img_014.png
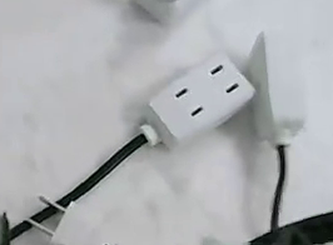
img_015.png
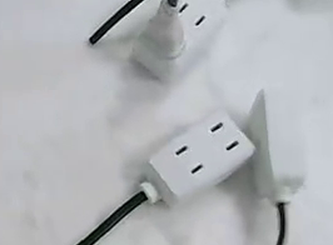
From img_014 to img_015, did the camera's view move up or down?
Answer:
up
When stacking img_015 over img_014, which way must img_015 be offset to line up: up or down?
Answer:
up
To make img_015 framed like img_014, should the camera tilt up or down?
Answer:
down
